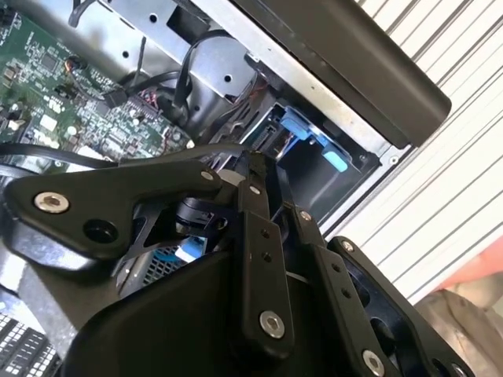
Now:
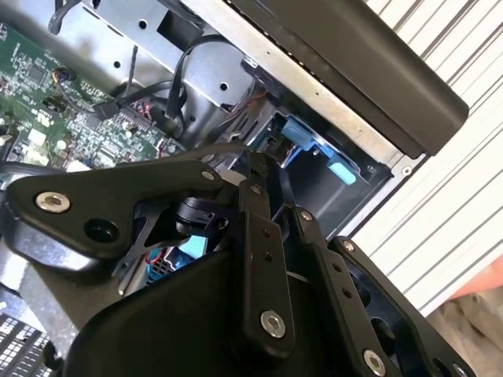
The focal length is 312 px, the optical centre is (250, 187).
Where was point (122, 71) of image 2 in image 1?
[130, 61]
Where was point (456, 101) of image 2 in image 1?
[441, 99]
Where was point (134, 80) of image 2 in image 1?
[141, 70]
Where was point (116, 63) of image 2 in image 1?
[125, 53]
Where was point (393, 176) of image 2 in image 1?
[381, 164]
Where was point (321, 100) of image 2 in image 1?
[316, 93]
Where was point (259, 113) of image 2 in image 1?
[260, 104]
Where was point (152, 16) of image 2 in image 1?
[162, 11]
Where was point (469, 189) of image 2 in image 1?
[460, 182]
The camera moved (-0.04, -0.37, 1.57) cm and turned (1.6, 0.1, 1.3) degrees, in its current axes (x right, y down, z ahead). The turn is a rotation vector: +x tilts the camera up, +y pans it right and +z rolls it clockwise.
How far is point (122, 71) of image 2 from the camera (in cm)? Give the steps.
In image 1: (130, 61)
Lens distortion: small
With the camera's turn undone = (130, 61) rotated by (-1.6, -0.1, -1.3) degrees = (128, 74)
Disparity in x = 128 - 122 = 6 px, too small to triangulate
Depth by eye ~ 28.6 cm
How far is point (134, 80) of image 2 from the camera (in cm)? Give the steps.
In image 1: (141, 70)
Lens distortion: small
With the camera's turn undone = (141, 70) rotated by (-1.6, -0.1, -1.3) degrees = (139, 82)
Disparity in x = 139 - 134 = 5 px, too small to triangulate
Depth by eye ~ 28.6 cm
